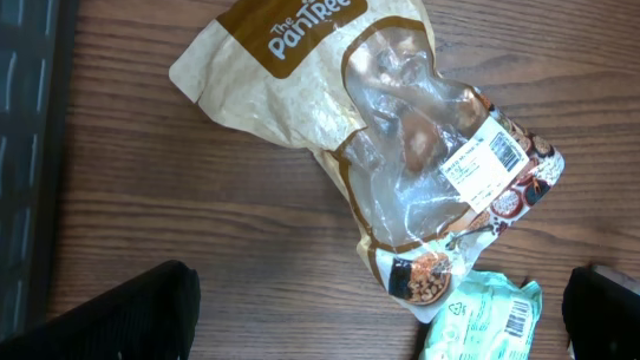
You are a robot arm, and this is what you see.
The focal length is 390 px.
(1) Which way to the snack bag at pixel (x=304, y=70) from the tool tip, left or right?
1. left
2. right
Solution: 1.
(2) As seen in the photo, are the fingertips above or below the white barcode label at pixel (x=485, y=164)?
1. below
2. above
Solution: 1.
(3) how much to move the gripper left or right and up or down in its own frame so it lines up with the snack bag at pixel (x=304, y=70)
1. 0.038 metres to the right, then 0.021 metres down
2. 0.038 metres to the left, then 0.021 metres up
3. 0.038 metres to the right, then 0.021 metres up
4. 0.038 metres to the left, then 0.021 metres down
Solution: 2.
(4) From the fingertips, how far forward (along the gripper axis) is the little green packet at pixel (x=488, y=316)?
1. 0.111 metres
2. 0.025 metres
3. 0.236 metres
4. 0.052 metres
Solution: 1.
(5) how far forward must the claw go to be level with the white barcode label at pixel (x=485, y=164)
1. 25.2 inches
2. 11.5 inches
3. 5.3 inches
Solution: 3.
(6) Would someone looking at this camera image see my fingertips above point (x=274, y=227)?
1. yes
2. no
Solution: 2.
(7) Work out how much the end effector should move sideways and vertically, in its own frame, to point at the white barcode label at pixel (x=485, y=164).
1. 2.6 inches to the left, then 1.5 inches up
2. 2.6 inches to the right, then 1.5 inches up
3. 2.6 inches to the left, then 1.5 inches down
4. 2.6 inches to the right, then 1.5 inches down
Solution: 4.
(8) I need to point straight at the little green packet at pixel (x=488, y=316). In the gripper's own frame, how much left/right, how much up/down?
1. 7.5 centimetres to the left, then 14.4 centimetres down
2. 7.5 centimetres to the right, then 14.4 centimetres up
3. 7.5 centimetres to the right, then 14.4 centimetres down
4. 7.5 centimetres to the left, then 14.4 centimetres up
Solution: 3.
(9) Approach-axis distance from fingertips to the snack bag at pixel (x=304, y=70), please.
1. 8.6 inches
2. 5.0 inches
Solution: 2.
